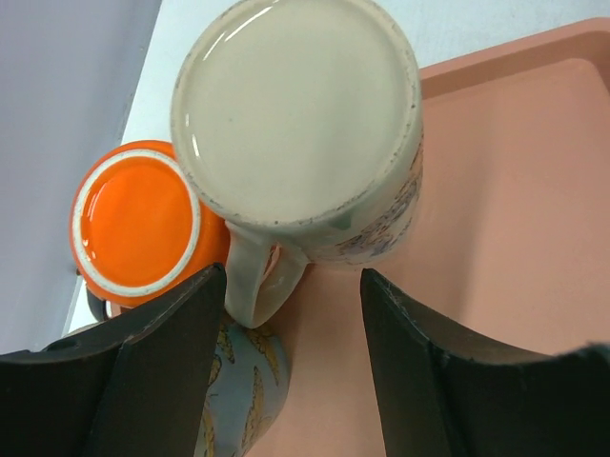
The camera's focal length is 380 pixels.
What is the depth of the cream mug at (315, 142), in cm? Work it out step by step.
Physical size ≈ 6.7 cm
Edges: (189, 183), (421, 108)
Apparent size = sqrt((421 - 189)^2 + (183 - 108)^2) = 244 px
Distance = focal length * physical size / apparent size = 380 * 6.7 / 244 = 10.4 cm
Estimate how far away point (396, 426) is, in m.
0.091
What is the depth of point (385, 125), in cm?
9.7
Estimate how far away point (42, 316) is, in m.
0.303
